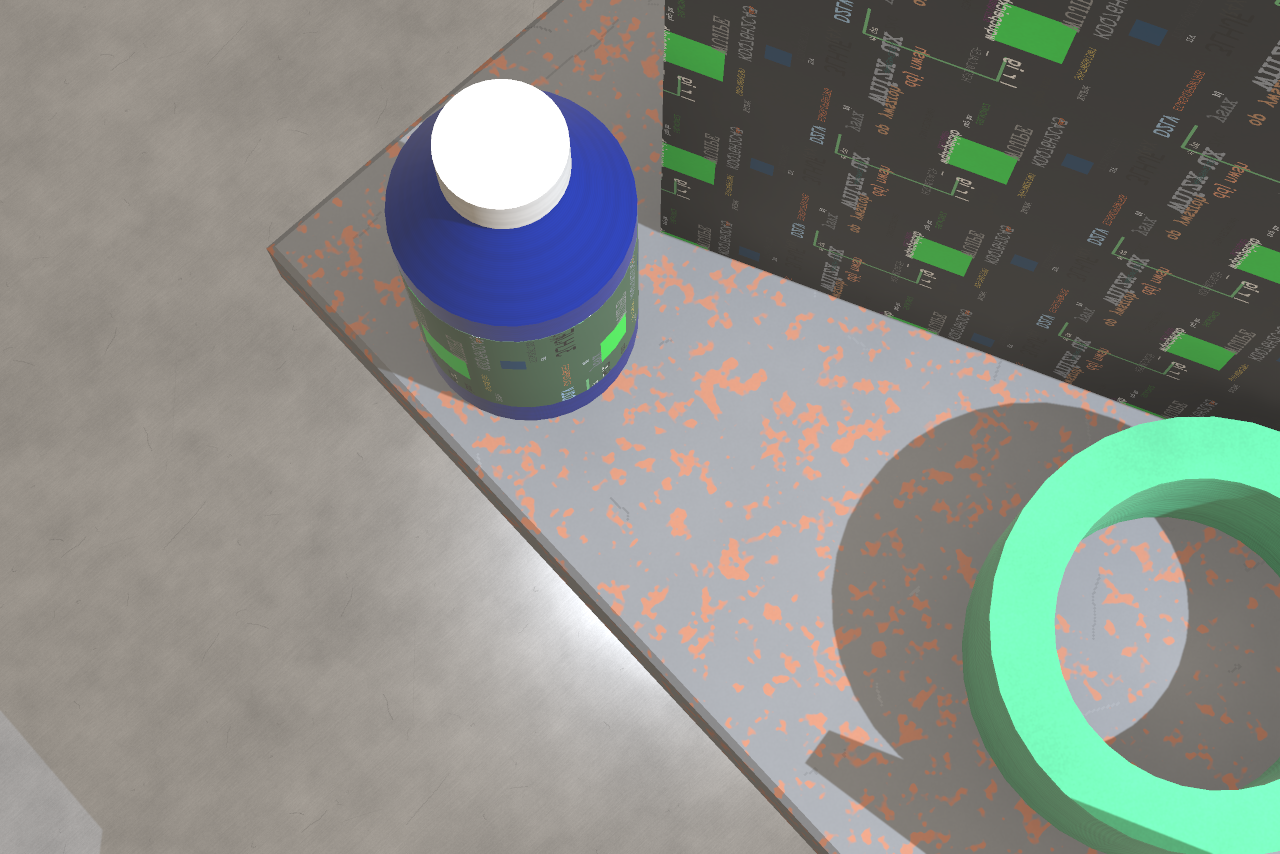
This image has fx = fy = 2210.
pixel (1173, 758) distance from the bottle at (518, 248) (centimetres): 22.3
range to the bottle at (518, 248) (centimetres): 49.2
pixel (655, 780) range from camera (centimetres): 122.5
pixel (1166, 791) depth from viewpoint (centimetres): 52.4
pixel (638, 197) range from camera (centimetres): 61.1
